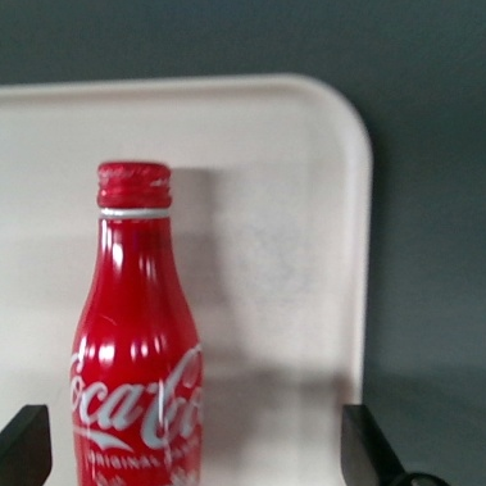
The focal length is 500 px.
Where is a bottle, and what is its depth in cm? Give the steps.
Location: (136, 362)
Edges: (72, 356), (201, 356)
Size in the image = 201 - 72 = 129 px
Physical size ≈ 5.0 cm
Distance from the camera = focal length · physical size / size in the image = 500 · 5.0 / 129 = 19.4 cm
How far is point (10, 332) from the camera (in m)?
0.245
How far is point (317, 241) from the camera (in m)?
0.211
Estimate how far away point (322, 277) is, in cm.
21.2
